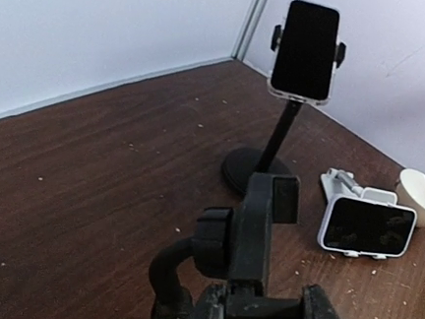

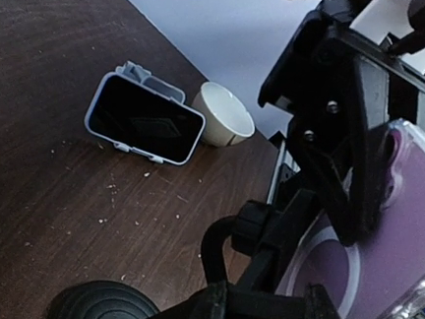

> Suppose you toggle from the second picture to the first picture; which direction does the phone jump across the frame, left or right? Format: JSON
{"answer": "right"}
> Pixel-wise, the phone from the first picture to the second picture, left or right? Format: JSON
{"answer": "left"}
